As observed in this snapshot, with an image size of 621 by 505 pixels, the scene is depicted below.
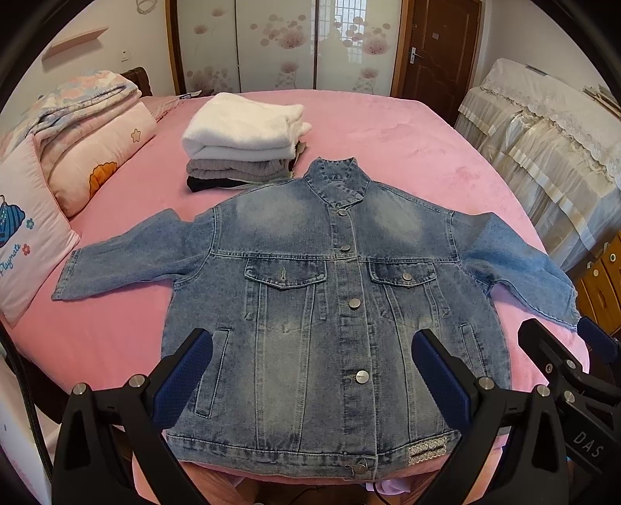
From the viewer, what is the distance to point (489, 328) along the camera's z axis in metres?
0.300

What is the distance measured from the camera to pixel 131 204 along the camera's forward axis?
0.508m

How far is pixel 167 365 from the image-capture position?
0.251 ft

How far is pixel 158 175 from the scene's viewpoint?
0.596m

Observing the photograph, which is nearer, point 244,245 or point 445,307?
point 445,307

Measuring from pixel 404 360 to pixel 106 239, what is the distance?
0.672 metres

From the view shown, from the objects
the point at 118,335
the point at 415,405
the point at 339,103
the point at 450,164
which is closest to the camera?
the point at 415,405

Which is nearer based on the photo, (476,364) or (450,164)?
(476,364)

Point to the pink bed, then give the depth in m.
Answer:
[408, 132], 0.791 m

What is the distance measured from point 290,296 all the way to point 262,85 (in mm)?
2185

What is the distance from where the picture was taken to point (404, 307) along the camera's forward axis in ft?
1.089

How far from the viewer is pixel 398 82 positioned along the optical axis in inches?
62.12

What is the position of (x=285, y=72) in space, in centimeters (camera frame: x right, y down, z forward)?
(-20.0, -168.2, 159.4)

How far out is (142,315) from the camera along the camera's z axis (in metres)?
0.320

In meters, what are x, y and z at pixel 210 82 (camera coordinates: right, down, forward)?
(-0.931, -1.726, 1.648)

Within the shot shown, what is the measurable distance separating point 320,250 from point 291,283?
0.263ft

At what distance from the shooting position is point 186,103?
1198 mm

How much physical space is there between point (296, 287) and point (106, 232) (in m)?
0.514

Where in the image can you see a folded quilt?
(89, 128)

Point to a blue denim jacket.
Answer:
(311, 311)
